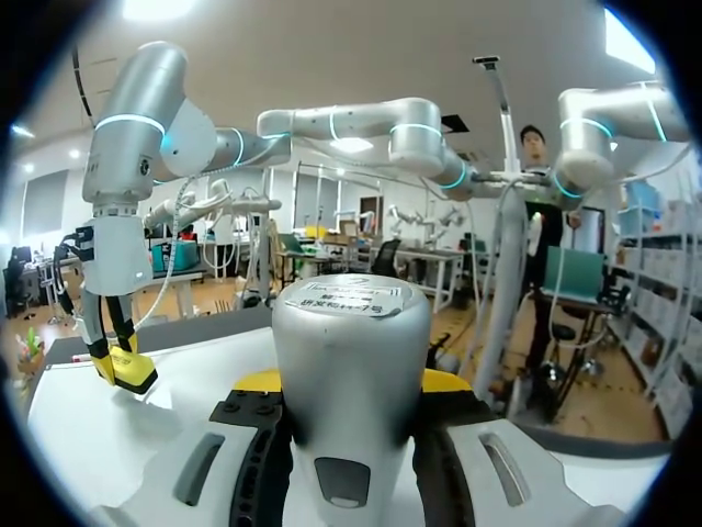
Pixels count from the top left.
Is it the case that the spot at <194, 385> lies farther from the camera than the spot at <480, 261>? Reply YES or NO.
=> NO
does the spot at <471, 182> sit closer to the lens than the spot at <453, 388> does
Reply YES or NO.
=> NO
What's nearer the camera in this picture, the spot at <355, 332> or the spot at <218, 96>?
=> The spot at <355, 332>
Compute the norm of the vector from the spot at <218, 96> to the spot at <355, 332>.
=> 327.0 cm
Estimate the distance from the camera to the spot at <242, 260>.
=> 387.6 cm
